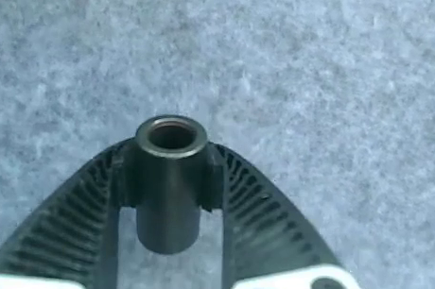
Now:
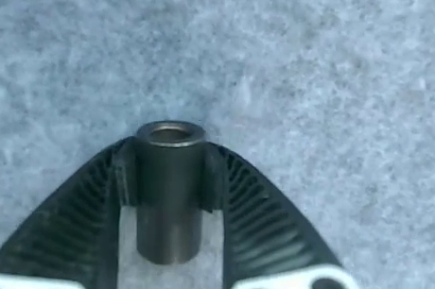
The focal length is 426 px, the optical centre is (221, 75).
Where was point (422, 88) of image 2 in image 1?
[393, 91]
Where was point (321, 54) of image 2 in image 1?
[306, 63]
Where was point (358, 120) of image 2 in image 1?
[344, 120]
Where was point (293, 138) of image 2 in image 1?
[289, 136]
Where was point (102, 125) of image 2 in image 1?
[122, 123]
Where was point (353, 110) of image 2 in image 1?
[338, 110]
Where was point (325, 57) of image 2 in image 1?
[310, 65]
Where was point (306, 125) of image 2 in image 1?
[300, 124]
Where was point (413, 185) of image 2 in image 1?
[401, 182]
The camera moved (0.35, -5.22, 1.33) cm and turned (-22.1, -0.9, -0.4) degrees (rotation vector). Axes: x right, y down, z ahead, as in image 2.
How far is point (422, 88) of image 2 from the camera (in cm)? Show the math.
In image 1: (393, 91)
Lens distortion: small
Without the rotation = (393, 91) rotated by (22.1, 0.9, 0.4) degrees = (412, -79)
Disparity in y = -79 - 88 = -167 px
Pixels from centre = -79 - 75 = -154 px
Depth = (focal length × move down - pixels from centre × move ahead) / disparity = (426 × (-5.22) - (-154) × 1.33) / (-167) = (-2223.72 - (-204.82)) / (-167) = -2018.9 / (-167) = 12.1 cm
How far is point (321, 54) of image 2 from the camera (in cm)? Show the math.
In image 1: (306, 63)
Lens distortion: small
Without the rotation = (306, 63) rotated by (22.1, 0.9, 0.4) degrees = (322, -112)
Disparity in y = -112 - 54 = -166 px
Pixels from centre = -112 - 75 = -187 px
Depth = (focal length × move down - pixels from centre × move ahead) / disparity = (426 × (-5.22) - (-187) × 1.33) / (-166) = (-2223.72 - (-248.71)) / (-166) = -1975.01 / (-166) = 11.9 cm
